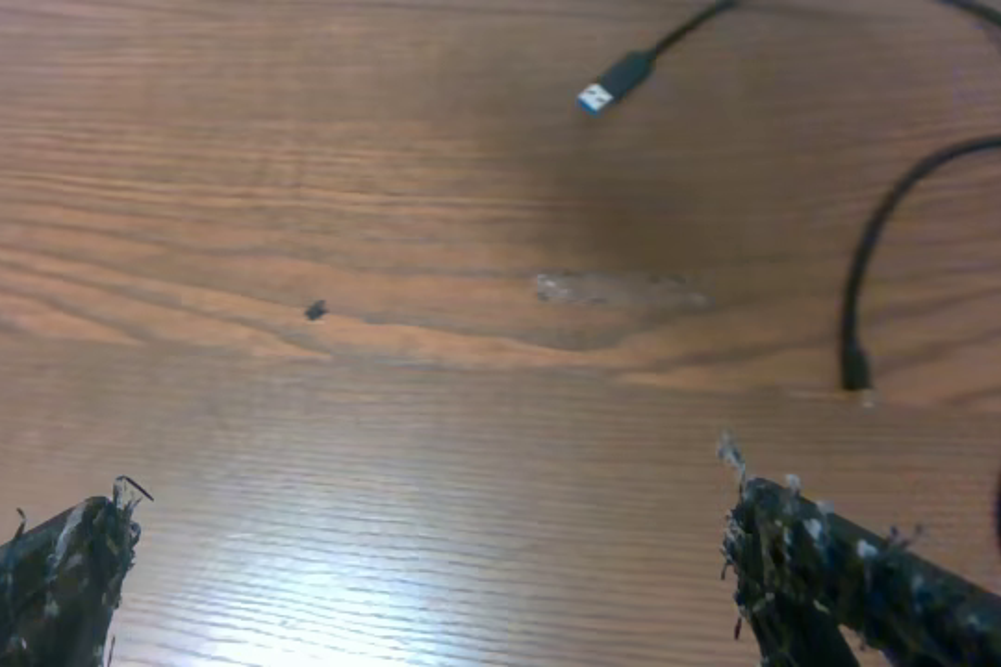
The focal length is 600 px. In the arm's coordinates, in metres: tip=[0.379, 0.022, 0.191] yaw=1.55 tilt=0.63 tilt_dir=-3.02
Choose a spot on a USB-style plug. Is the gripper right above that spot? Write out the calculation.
USB-style plug: pixel (616, 84)
Where the gripper would land: (458, 484)
Gap right in the image ≈ 0.082 m
Gap up in the image ≈ 0.197 m
Image right, in the arm's axes = (cos(yaw), sin(yaw)) = (cos(1.55), sin(1.55)) = (0.021, 1.000)
Image up, in the arm's axes = (-sin(yaw), cos(yaw)) = (-1.000, 0.021)
Move = gap right × image right + gap up × image up = 0.082 × (0.021, 1.000) + 0.197 × (-1.000, 0.021) = (-0.195, 0.086) m
Target = tip + move = (0.379, 0.022) + (-0.195, 0.086) = (0.184, 0.108) m
Length of the move = √((-0.195)² + 0.086²) = 0.213 m
Lined up (within 0.02 m)? 0.213 ≥ 0.02, so no
